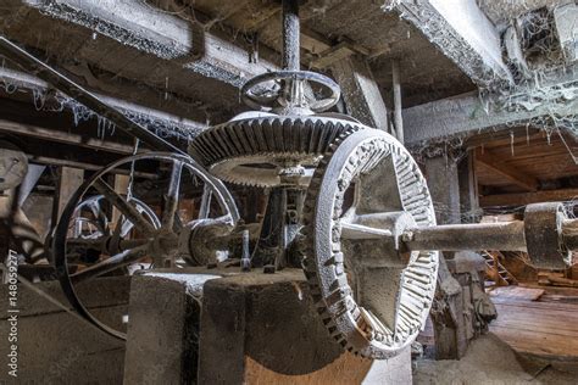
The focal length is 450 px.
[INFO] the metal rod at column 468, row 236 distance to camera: 5.8 feet
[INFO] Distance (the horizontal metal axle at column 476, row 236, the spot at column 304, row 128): 3.2 feet
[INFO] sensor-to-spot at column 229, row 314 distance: 6.6 feet
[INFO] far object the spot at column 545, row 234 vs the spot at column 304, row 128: the spot at column 304, row 128
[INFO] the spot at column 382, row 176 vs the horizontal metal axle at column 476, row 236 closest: the horizontal metal axle at column 476, row 236
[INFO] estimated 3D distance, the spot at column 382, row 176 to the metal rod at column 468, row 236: 1.7 feet
